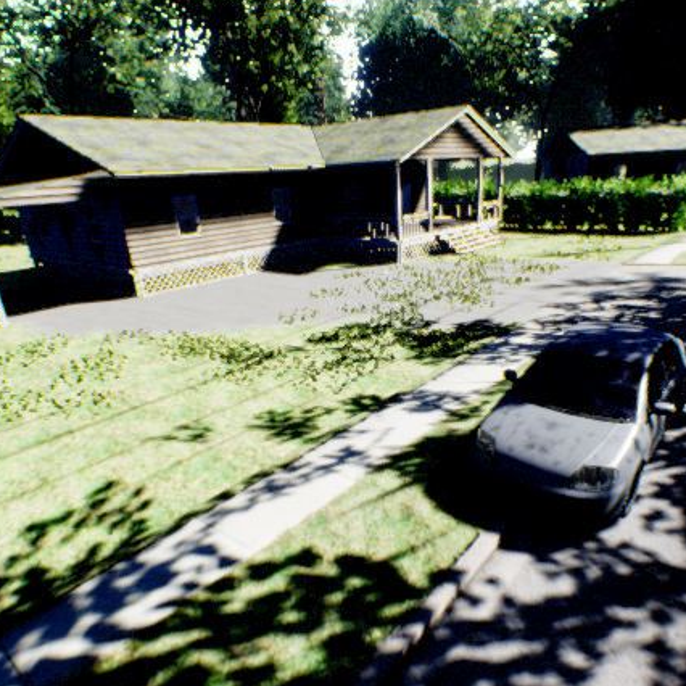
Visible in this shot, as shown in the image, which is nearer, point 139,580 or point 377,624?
point 377,624

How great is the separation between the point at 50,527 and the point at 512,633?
5811 mm

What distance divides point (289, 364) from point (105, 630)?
7.56 meters

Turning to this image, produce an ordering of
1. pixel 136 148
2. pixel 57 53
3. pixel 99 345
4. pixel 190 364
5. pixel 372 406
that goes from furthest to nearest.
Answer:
1. pixel 57 53
2. pixel 136 148
3. pixel 99 345
4. pixel 190 364
5. pixel 372 406

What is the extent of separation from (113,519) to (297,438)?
292 cm

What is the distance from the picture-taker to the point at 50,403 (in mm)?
10893

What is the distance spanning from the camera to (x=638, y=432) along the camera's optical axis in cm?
583

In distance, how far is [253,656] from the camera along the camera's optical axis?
175 inches

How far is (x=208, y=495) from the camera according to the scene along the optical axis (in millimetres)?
7163

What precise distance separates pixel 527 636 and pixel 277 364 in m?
8.57

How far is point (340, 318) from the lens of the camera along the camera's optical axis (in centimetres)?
1574

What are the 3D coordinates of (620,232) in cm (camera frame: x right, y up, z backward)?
(1637, 641, -2980)

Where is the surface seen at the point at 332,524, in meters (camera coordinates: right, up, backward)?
(-0.12, -2.21, -6.13)

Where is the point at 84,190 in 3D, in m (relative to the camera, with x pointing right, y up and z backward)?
(-8.75, 5.11, -18.66)

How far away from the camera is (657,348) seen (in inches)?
273

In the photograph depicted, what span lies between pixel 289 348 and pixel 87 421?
4942 millimetres

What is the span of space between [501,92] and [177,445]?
62.0 meters

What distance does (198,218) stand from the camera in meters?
21.9

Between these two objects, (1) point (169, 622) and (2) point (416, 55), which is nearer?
(1) point (169, 622)

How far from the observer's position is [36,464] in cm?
844

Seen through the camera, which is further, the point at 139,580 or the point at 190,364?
the point at 190,364

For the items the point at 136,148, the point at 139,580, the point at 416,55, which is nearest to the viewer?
the point at 139,580

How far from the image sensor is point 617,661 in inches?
163
